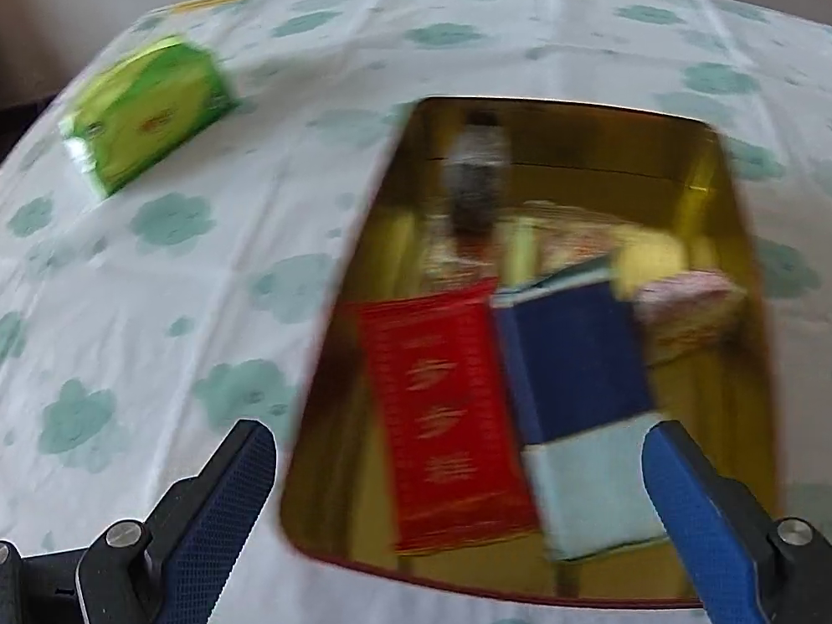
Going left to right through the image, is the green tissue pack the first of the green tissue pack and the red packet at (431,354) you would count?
yes
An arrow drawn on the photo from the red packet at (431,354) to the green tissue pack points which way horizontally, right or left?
left
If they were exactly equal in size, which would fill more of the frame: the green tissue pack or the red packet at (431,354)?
the red packet
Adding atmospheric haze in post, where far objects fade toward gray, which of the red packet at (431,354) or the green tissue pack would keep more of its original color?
the red packet
